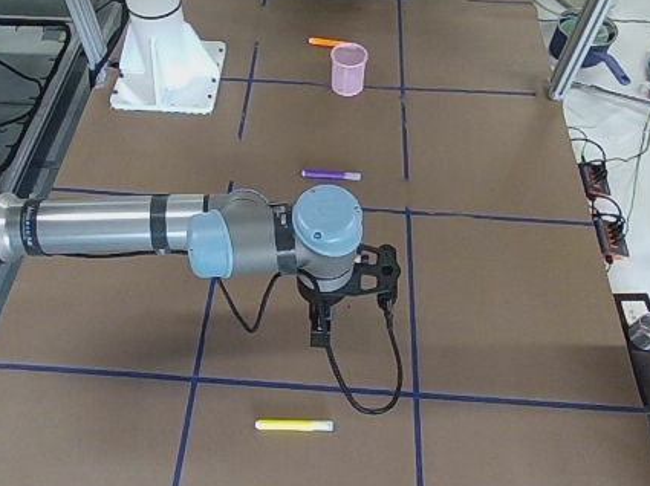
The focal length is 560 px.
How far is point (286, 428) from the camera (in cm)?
97.0
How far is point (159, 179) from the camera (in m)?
1.29
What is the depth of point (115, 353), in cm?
105.5
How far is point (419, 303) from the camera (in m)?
1.11
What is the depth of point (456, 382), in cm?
102.4
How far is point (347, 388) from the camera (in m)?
1.01
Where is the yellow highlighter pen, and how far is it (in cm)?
(306, 425), 97.2 cm
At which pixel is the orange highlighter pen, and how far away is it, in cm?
(312, 40), 157.4 cm
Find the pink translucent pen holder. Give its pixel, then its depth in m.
(347, 66), 1.391 m
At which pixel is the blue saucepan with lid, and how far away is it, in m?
(598, 52), 1.605 m
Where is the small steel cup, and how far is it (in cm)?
(649, 332), 109.2 cm
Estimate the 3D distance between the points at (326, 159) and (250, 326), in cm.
45.3
